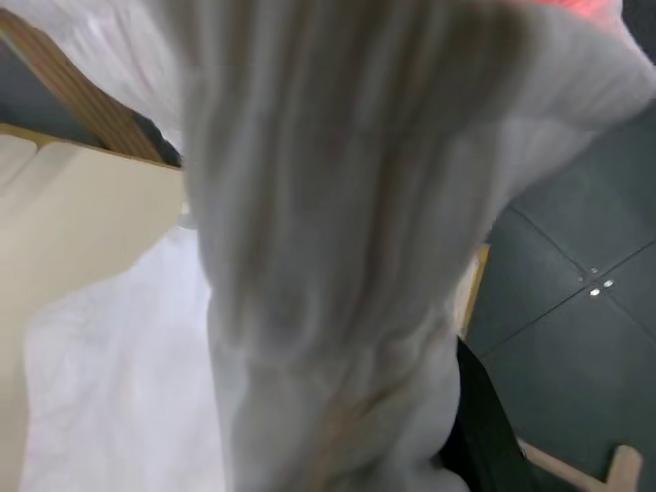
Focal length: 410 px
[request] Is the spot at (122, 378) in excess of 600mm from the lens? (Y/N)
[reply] N.
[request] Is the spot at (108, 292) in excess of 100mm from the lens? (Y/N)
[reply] Y.
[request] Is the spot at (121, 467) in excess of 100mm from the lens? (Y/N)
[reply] Y.
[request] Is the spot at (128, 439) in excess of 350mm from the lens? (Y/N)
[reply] N.
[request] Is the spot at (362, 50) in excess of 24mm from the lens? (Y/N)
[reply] Y.
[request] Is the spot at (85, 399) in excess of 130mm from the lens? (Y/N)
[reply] Y.
